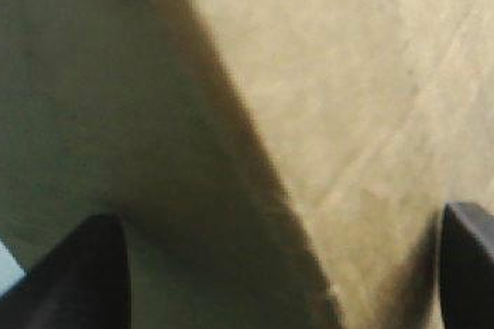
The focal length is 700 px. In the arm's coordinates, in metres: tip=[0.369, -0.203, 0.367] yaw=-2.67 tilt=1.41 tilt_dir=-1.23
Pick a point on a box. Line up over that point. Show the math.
Box: pixel (295, 54)
Where the gripper would land: (284, 258)
Error right in the image: about -0.026 m
Error up in the image: about -0.008 m (measured parallel to the ground, though from here the point appears above the landing spot)
Image right, in the arm's axes = (cos(yaw), sin(yaw)) = (cos(-2.67), sin(-2.67)) = (-0.891, -0.454)
Image up, in the arm's axes = (-sin(yaw), cos(yaw)) = (0.454, -0.891)
Move = error right * image right + error up * image up = -0.026 * (-0.891, -0.454) + (-0.008) * (0.454, -0.891) = (0.020, 0.019) m
Goal = tip + move = (0.369, -0.203) + (0.020, 0.019) = (0.389, -0.184) m
Distance to move = sqrt(0.020^2 + 0.019^2) = 0.028 m
Lined up to begin with (within 0.02 m)? 0.028 >= 0.02, so no
